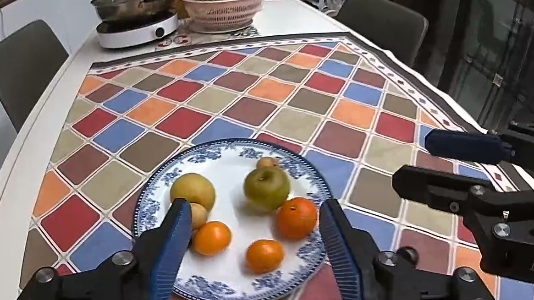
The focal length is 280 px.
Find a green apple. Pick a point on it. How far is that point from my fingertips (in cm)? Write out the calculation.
Where the fingertips would meet: at (255, 206), depth ≈ 13.1 cm
Green apple: at (267, 188), depth ≈ 27.5 cm
Ahead = object depth - fingertip depth = 27.5 - 13.1 = 14.4 cm
Right of the fingertips ≈ 1.1 cm
Down from the fingertips ≈ 2.0 cm
Total distance = √(ahead² + right² + down²) = √(14.4² + 1.1² + 2.0²) = 14.6 cm
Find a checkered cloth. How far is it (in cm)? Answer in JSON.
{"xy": [240, 92], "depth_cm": 49.9}
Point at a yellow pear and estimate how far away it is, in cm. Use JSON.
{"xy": [193, 192], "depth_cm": 27.0}
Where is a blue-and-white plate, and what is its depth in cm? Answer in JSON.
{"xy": [305, 257], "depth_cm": 24.5}
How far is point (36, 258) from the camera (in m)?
0.231
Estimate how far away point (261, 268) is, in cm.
23.2
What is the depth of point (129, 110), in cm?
46.1
